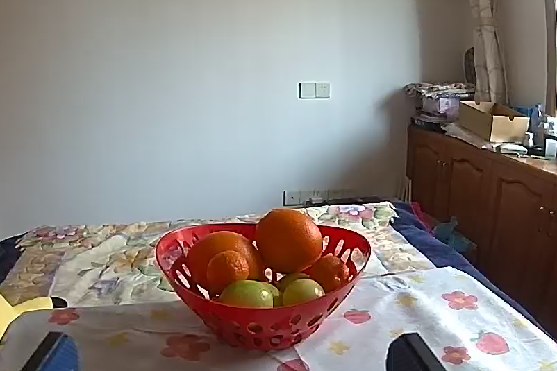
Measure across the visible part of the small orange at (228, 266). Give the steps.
Real size ≈ 4.9 cm
Endpoints: (204, 280), (245, 258)
Size in pixels = sqrt((245 - 204)^2 + (280 - 258)^2) = 47 px
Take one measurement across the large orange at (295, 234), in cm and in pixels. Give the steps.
Real size ≈ 7.6 cm
Endpoints: (262, 254), (315, 224)
Size in pixels = sqrt((315 - 262)^2 + (254 - 224)^2) = 61 px
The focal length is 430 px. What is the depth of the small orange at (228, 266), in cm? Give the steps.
Distance = focal length * real size / size in pixels = 430 * 4.9 / 47 = 44.8 cm
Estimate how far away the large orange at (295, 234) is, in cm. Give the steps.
Distance = focal length * real size / size in pixels = 430 * 7.6 / 61 = 53.6 cm
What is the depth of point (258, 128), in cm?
222.2
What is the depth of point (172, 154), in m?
2.210
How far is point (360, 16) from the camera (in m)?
2.064
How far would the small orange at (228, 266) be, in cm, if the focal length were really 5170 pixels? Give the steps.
Distance = focal length * real size / size in pixels = 5170 * 4.9 / 47 = 539.0 cm
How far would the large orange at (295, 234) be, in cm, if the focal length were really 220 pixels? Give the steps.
Distance = focal length * real size / size in pixels = 220 * 7.6 / 61 = 27.4 cm
